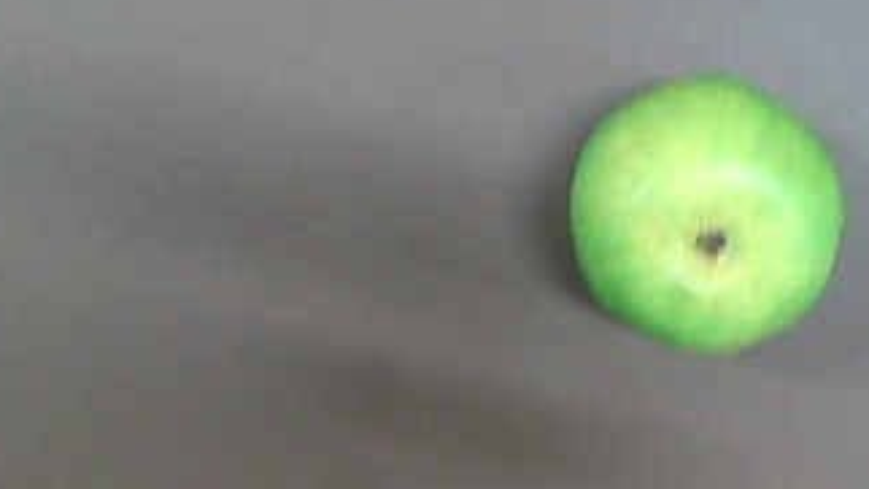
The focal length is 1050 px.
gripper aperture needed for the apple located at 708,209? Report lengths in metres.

About 0.075 m.

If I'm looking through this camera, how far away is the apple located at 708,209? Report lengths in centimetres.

About 26.8 cm.

